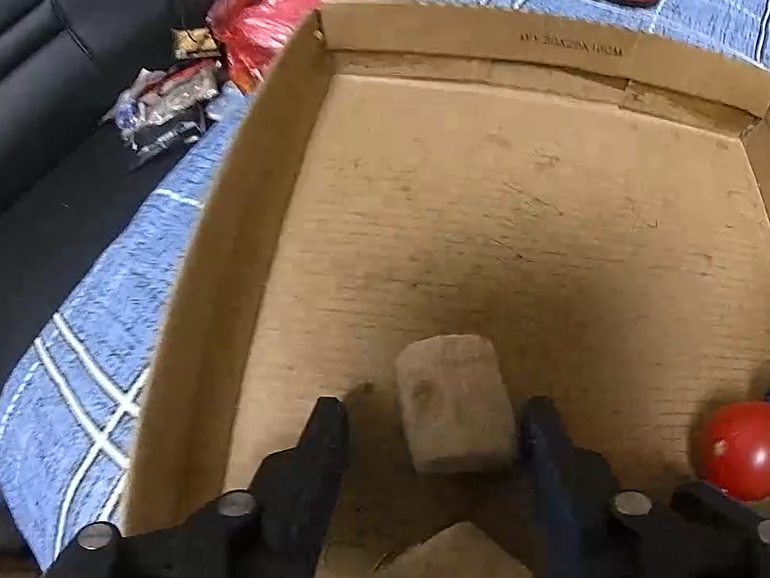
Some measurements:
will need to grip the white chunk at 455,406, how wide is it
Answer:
2.5 cm
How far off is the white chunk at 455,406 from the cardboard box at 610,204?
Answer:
10.3 cm
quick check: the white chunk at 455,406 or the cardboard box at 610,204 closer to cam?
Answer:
The white chunk
